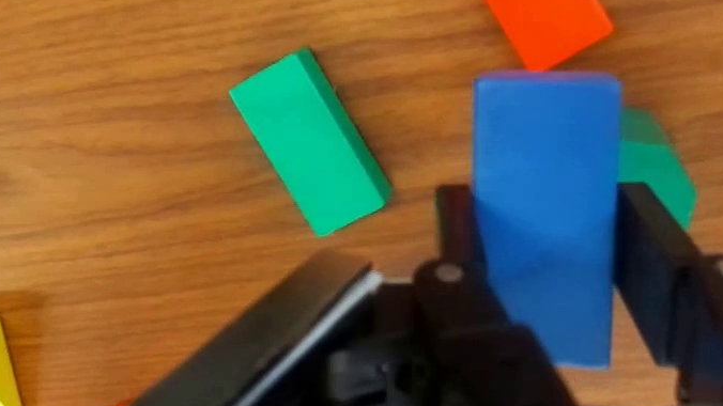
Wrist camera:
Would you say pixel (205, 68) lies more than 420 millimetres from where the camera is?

no

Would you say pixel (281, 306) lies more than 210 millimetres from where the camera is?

no

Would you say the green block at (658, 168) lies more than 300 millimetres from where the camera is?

no

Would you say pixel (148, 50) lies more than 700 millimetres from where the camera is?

no

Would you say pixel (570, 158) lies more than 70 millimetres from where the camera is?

yes

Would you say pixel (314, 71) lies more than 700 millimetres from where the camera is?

no

